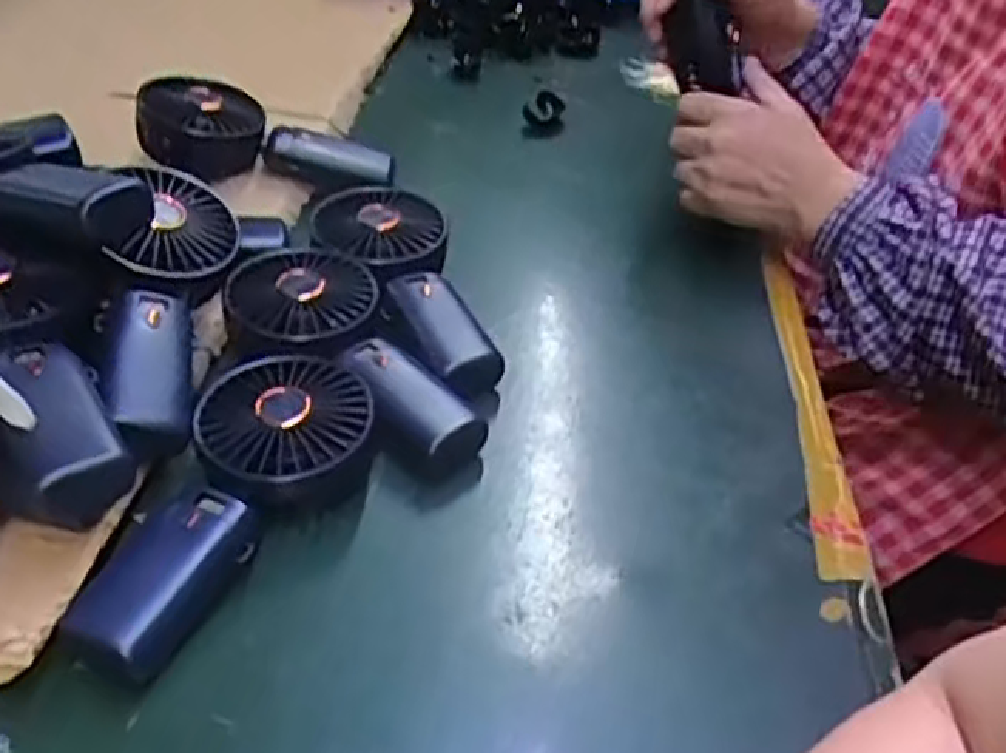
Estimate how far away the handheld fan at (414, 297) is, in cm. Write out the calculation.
Endpoints: (330, 194), (491, 393)
Real size ≈ 15.6 cm
Size in the image = sqrt((491 - 330)^2 + (393 - 194)^2) = 256 px
Focal length ≈ 1040 px
Distance = focal length * real size / size in the image = 1040 * 15.6 / 256 = 63.4 cm
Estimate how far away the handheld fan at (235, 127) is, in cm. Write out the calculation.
Endpoints: (140, 87), (392, 185)
Real size ≈ 19.5 cm
Size in the image = sqrt((392 - 140)^2 + (185 - 87)^2) = 270 px
Distance = focal length * real size / size in the image = 1040 * 19.5 / 270 = 75.1 cm
